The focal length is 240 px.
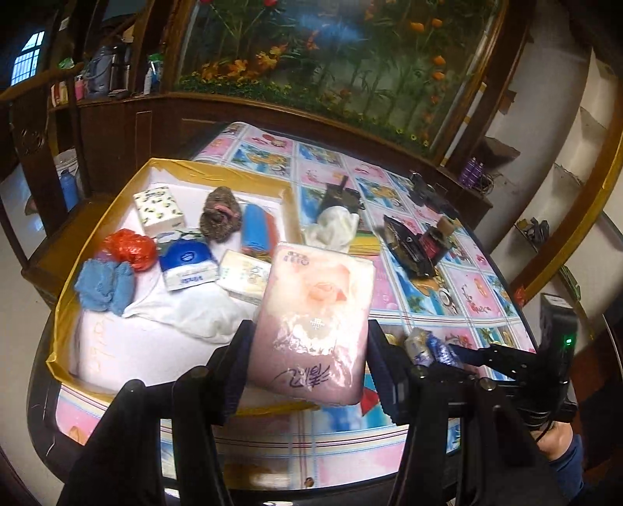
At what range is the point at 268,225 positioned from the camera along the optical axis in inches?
11.74

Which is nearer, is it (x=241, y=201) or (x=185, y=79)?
(x=241, y=201)

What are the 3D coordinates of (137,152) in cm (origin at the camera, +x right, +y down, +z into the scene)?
(-107.9, -68.5, 108.3)

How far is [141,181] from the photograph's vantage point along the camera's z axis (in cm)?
26.4

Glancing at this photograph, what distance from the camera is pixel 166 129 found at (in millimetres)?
1091

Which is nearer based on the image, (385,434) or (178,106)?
(385,434)

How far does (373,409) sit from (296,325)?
164mm

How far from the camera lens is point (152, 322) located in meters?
0.178

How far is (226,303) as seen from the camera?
8.24 inches

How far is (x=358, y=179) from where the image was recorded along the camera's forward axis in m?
0.592

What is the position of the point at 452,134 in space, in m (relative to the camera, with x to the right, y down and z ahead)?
(0.969, -0.879, 1.256)

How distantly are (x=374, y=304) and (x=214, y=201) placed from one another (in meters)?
0.235

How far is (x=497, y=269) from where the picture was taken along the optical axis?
52.1 cm

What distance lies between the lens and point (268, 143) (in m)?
0.586

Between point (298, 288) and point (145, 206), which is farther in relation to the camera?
point (145, 206)

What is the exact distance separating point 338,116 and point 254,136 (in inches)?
35.64

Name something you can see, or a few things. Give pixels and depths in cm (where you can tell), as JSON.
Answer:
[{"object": "pale pink tissue pack", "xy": [312, 323], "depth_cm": 10.4}, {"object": "yellow-edged box", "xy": [62, 323]}]

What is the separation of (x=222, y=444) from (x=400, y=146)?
5.450 feet
